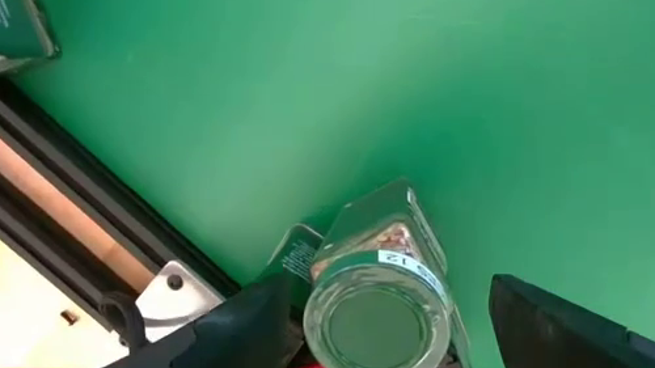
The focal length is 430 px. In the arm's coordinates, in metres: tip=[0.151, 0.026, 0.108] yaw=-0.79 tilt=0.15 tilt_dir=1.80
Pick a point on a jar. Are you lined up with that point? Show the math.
Jar: at (380, 307)
Where the gripper would land: (380, 278)
Error right in the picture ≈ 0.001 m
Error up in the picture ≈ -0.008 m
Picture right, in the arm's axes = (cos(yaw), sin(yaw)) = (cos(-0.79), sin(-0.79)) = (0.704, -0.710)
Picture up, in the arm's axes = (-sin(yaw), cos(yaw)) = (0.710, 0.704)
Move = error right * picture right + error up * picture up = 0.001 * (0.704, -0.710) + (-0.008) * (0.710, 0.704) = (-0.005, -0.006) m
Target = tip + move = (0.151, 0.026) + (-0.005, -0.006) = (0.146, 0.020) m
Length of the move = sqrt((-0.005)^2 + (-0.006)^2) = 0.008 m
Lined up (within 0.02 m)? 0.008 < 0.02, so yes
